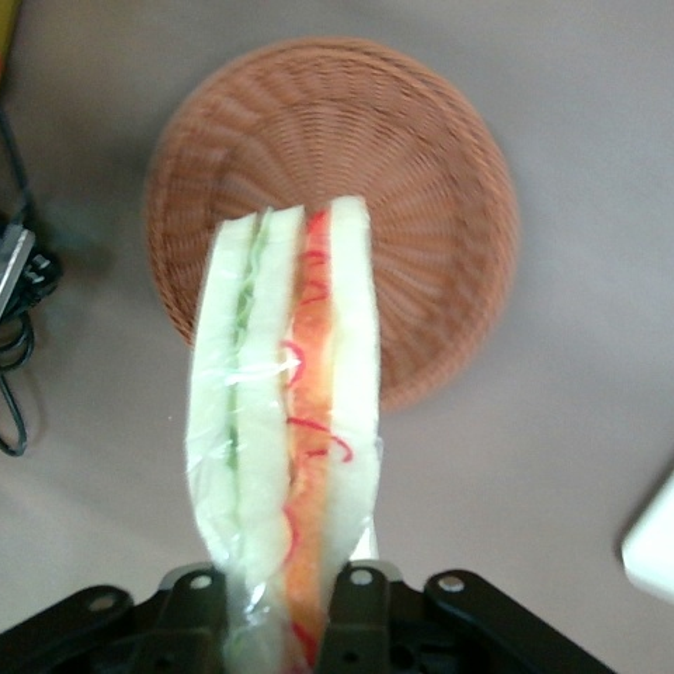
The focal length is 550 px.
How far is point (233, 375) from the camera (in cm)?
14.7
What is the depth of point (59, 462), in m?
0.572
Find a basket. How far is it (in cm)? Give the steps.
Location: (313, 120)
Edge pixels: (157, 151), (513, 271)
Span in pixels = sqrt((513 - 157)**2 + (271 - 151)**2) = 376 px
True span ~ 28.9 cm
Distance from the camera = focal length * true span / span in pixels = 550 * 28.9 / 376 = 42.3 cm
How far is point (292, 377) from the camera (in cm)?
14.6
